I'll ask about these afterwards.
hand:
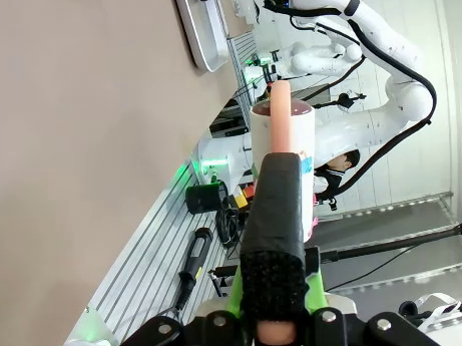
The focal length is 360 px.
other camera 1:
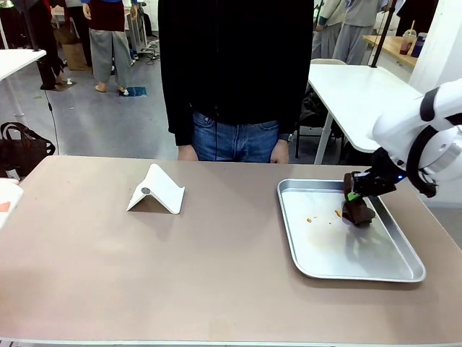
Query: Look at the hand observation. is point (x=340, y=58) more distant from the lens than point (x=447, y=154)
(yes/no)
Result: No.
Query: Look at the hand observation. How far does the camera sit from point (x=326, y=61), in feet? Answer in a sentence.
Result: The camera sees point (x=326, y=61) at a depth of 7 feet.
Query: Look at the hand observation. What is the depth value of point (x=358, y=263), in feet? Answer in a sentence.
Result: The camera sees point (x=358, y=263) at a depth of 12 feet.
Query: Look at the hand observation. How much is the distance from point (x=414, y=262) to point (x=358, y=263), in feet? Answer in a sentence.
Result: The distance from point (x=414, y=262) to point (x=358, y=263) is 2 feet.
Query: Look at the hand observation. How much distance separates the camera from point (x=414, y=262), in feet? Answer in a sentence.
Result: From the lens, point (x=414, y=262) is about 11 feet away.
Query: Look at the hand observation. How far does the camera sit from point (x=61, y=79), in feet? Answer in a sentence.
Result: Point (x=61, y=79) appears at a camera distance of 1 foot.
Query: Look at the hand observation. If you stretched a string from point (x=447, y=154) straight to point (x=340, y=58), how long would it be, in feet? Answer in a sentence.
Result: From point (x=447, y=154) to point (x=340, y=58) it is 8 feet.
